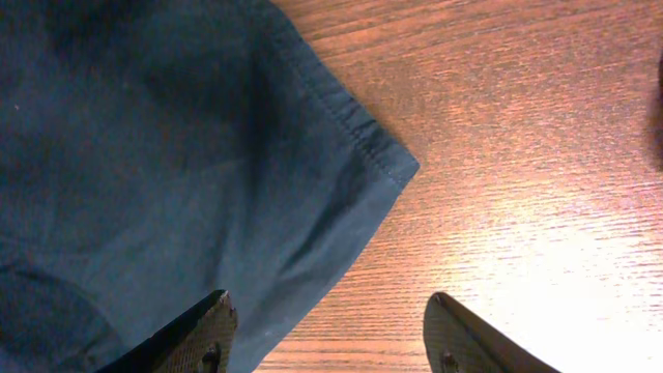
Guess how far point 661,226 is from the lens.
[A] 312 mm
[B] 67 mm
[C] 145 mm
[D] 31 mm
C
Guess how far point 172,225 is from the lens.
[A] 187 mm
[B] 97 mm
A
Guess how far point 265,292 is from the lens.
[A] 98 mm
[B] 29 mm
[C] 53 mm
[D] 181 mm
D
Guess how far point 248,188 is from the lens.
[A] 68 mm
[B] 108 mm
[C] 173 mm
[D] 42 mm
C
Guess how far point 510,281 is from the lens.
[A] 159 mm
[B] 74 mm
A
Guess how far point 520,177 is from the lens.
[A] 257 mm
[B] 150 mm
B
